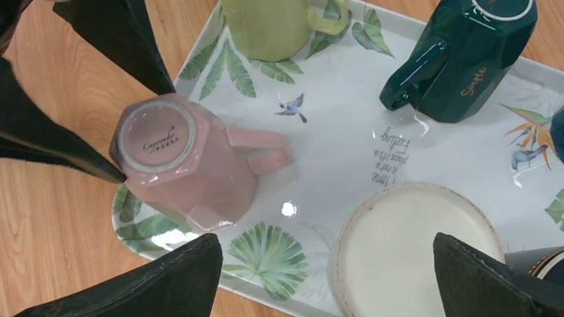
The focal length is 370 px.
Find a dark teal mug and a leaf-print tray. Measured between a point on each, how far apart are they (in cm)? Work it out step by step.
Dark teal mug: at (471, 42), depth ≈ 26.3 cm
Leaf-print tray: at (364, 147), depth ≈ 34.3 cm
Gap in the image plane ≈ 9.6 cm
Depth gap = 34.3 - 26.3 = 8.0 cm
Distance = sqrt(gap in the image plane^2 + depth gap^2) = sqrt(9.6^2 + 8.0^2) = 12.5 cm
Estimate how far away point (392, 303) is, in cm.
20.5
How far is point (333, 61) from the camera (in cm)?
36.5
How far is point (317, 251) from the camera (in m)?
0.319
